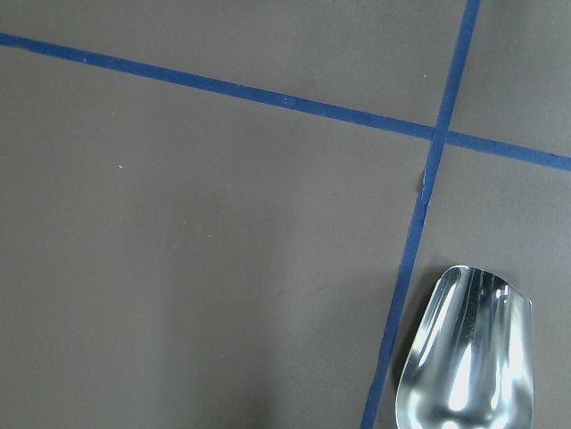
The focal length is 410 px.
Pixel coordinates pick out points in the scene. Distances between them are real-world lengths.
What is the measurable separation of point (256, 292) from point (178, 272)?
0.214 ft

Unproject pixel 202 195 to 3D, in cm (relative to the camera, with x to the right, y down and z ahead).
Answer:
(-6.8, -1.4, 33.1)

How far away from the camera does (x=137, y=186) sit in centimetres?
33.4

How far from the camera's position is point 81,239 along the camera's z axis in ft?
1.11

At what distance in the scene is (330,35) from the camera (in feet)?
1.05

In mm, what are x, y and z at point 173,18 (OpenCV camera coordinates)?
(-89, -154, 326)

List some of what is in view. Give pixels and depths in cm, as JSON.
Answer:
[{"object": "metal scoop", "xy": [467, 357], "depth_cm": 31.0}]

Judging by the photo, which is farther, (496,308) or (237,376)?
(237,376)

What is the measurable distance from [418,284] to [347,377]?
3.71 inches

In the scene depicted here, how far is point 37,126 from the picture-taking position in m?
0.34

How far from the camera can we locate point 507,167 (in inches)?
12.55

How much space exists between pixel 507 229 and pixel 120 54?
334 mm

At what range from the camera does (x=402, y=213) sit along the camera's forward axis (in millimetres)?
324

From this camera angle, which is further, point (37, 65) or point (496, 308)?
point (37, 65)

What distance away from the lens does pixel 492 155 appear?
31.9 cm

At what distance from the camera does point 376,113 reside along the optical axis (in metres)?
0.32

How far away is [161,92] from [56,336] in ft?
0.72
